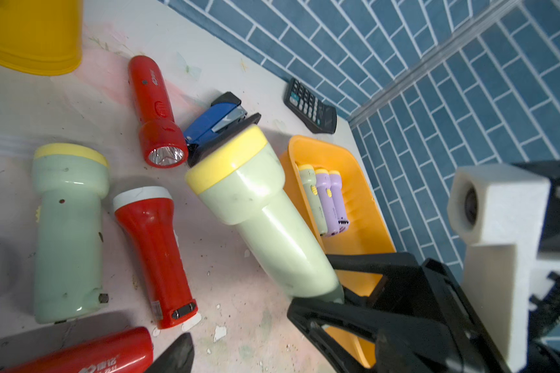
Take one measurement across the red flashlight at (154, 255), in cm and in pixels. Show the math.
True size ≈ 11.4 cm
Edge pixels: (139, 188), (171, 327)
Size in the image = √((171 - 139)² + (327 - 188)²) = 143 px
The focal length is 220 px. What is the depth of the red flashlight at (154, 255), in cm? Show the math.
Distance from the camera = focal length × true size / size in the image = 220 × 11.4 / 143 = 17.5 cm
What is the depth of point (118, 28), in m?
0.290
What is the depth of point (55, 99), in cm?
21.4
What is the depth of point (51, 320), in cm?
14.4
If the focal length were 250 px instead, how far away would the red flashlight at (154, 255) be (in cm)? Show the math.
Distance from the camera = focal length × true size / size in the image = 250 × 11.4 / 143 = 19.9 cm
